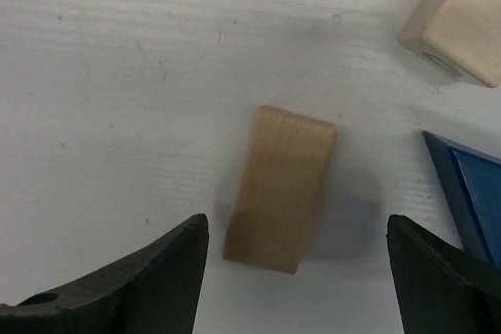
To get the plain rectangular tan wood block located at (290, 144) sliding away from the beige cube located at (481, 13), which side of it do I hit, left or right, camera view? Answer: right
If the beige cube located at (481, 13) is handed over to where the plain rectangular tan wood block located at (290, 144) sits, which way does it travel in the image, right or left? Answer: left
